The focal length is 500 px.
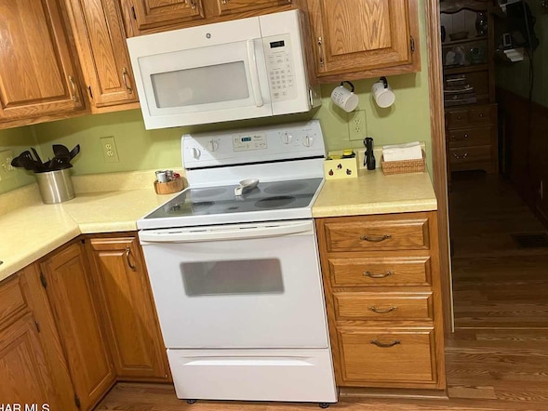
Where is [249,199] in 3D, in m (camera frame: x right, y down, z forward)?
(-0.10, -0.03, 2.15)

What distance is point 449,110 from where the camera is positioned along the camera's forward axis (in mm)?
5400

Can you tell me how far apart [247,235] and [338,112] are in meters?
0.83

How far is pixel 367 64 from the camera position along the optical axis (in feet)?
6.71

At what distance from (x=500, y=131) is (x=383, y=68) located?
3.93m

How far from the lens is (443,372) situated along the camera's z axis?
79.5 inches

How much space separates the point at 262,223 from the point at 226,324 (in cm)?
49

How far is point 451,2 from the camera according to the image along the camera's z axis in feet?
17.4

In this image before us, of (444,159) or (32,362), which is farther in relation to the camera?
(444,159)

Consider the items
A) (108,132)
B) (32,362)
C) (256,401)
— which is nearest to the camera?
(32,362)

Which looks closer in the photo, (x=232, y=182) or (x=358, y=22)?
(x=358, y=22)

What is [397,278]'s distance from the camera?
1920 millimetres

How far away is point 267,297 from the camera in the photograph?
2020 millimetres

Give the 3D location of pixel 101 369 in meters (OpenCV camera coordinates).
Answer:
(-0.78, 0.75, 2.28)

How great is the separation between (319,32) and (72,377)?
1757mm

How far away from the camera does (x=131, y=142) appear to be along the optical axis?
2.69 metres

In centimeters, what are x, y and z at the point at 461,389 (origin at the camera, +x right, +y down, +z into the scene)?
(81, 79, 214)

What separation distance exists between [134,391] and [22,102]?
142 cm

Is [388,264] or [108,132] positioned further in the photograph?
[108,132]

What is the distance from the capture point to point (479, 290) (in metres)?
2.95

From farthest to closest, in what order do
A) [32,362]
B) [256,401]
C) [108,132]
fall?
[108,132], [256,401], [32,362]

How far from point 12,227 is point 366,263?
62.0 inches

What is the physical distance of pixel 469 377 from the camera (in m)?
2.21
